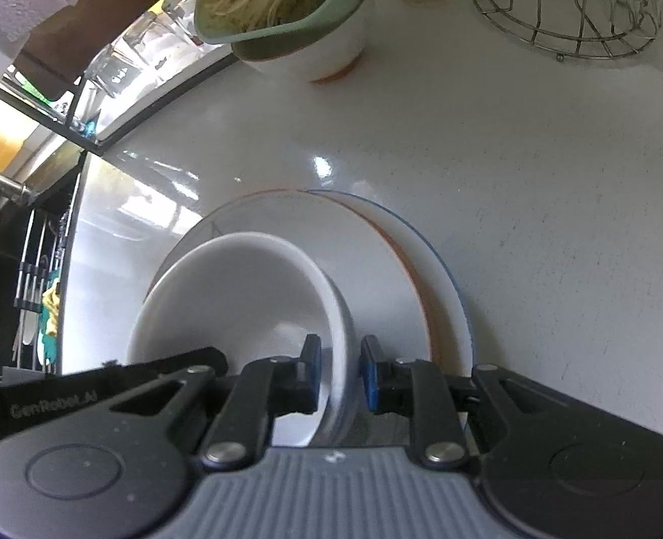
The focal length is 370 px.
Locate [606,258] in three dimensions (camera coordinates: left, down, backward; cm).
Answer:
(-15.2, -0.4, -16.5)

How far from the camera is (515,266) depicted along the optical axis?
18.7cm

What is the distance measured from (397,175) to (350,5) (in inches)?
4.57

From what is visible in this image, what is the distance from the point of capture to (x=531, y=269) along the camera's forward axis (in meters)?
0.183

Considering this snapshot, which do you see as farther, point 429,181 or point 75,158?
point 75,158

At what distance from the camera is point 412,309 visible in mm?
155

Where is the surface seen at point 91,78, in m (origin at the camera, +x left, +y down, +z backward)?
(0.311, -0.240, -0.356)

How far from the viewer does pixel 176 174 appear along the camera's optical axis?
1.073ft

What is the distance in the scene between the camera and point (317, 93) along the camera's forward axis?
27.9cm

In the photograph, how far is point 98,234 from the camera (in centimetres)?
36.8

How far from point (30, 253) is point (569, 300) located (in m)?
0.795

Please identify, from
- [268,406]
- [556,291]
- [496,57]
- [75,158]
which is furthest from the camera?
[75,158]

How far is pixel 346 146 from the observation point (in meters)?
0.253

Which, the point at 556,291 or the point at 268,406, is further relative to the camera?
the point at 556,291

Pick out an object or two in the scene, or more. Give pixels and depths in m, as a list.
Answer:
- bowls (239,296): 0.169 m
- orange-rimmed plate (380,255): 0.168 m
- blue-rimmed plate (450,286): 0.167 m

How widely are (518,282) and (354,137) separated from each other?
0.490 feet

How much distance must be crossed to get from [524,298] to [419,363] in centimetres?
11.6

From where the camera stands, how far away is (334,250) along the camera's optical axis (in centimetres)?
18.4
